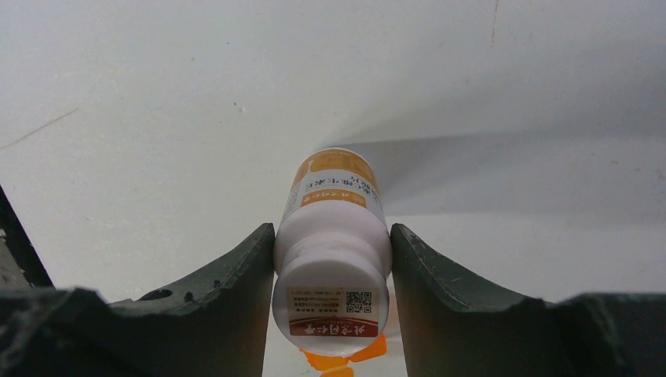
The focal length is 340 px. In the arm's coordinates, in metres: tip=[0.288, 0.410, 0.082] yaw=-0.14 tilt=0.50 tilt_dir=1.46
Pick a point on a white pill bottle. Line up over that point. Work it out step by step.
White pill bottle: at (331, 254)
Spot straight below the gripper: (334, 228)
Gap right in the picture: about 0.000 m
Gap up in the picture: about 0.012 m (measured parallel to the ground, though from here the point appears below the landing spot)
Picture right, in the arm's axes = (cos(yaw), sin(yaw)) = (cos(-0.14), sin(-0.14)) = (0.990, -0.140)
Picture up, in the arm's axes = (-sin(yaw), cos(yaw)) = (0.140, 0.990)
Move = gap right * picture right + gap up * picture up = 0.000 * (0.990, -0.140) + 0.012 * (0.140, 0.990) = (0.002, 0.012) m
New position = tip + move = (0.288, 0.410) + (0.002, 0.012) = (0.290, 0.422) m
Distance to move = sqrt(0.002^2 + 0.012^2) = 0.012 m
Lined up to begin with (within 0.02 m)? 0.012 < 0.02, so yes
